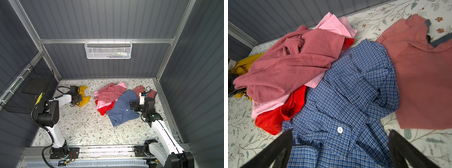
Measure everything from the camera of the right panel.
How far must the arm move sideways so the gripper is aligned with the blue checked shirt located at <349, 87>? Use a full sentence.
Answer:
In the left-right direction, the blue checked shirt located at <349, 87> is displaced from the claw by 2.6 centimetres to the right.
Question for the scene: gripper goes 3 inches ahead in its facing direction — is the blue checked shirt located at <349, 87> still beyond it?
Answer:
yes
